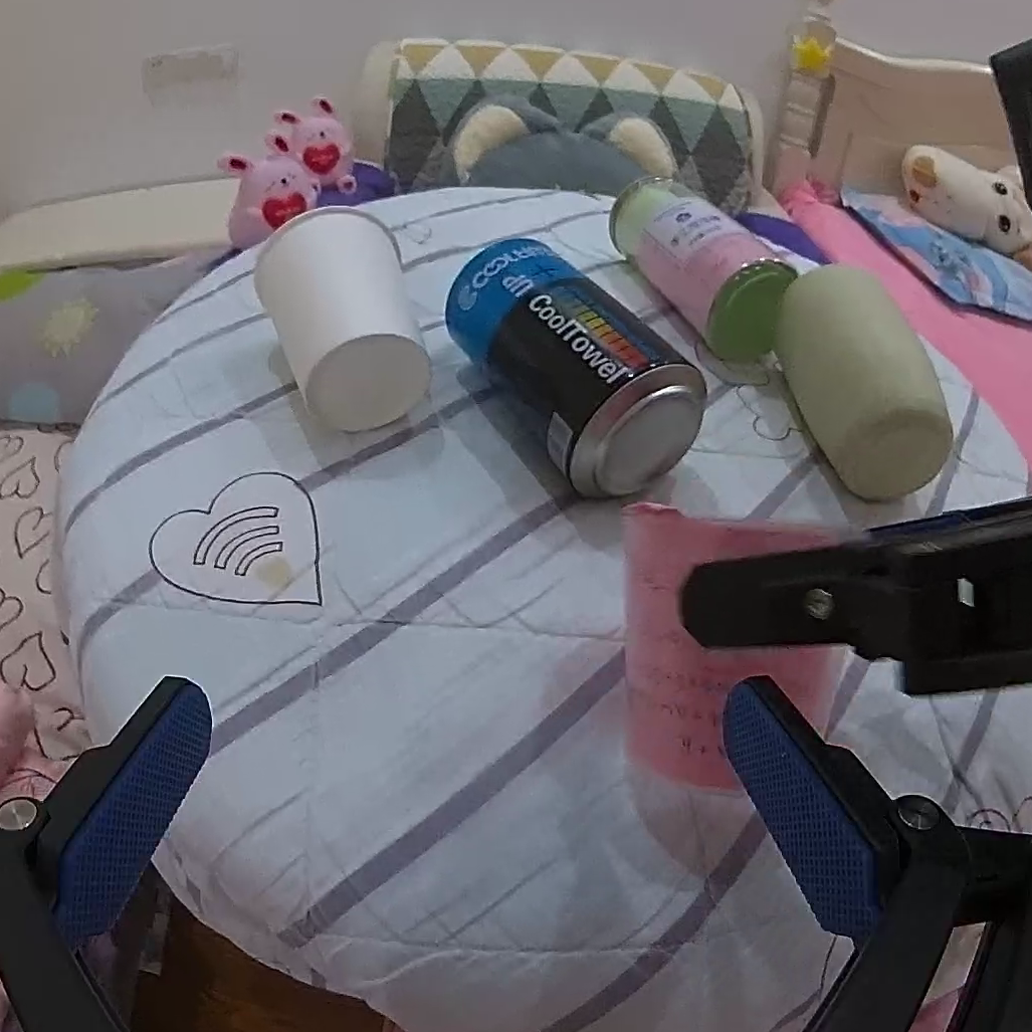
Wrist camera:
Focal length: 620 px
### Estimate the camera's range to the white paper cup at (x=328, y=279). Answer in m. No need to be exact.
about 0.24 metres

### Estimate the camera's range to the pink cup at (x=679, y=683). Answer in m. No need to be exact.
about 0.15 metres

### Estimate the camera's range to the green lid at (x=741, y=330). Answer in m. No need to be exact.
about 0.30 metres

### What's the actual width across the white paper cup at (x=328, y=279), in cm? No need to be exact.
about 6 centimetres

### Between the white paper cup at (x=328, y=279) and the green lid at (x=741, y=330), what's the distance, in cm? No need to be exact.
about 21 centimetres

